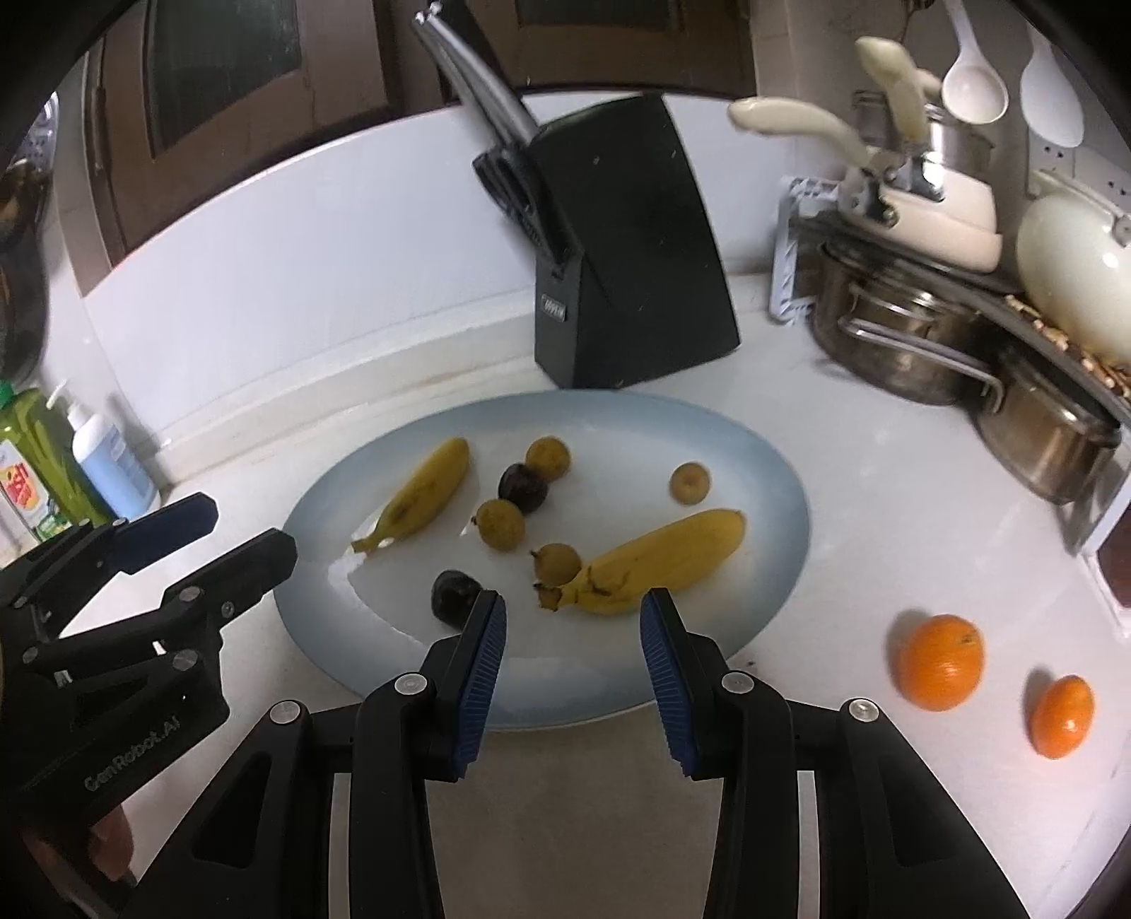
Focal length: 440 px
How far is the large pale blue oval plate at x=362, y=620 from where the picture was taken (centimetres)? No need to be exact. 21 cm.
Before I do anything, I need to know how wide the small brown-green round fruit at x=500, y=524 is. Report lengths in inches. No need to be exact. 1 in.
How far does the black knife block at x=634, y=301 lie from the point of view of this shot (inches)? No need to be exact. 12 in.
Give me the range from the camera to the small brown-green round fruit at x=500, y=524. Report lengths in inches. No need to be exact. 9 in.
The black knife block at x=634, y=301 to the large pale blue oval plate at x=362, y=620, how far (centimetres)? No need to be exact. 27 cm.
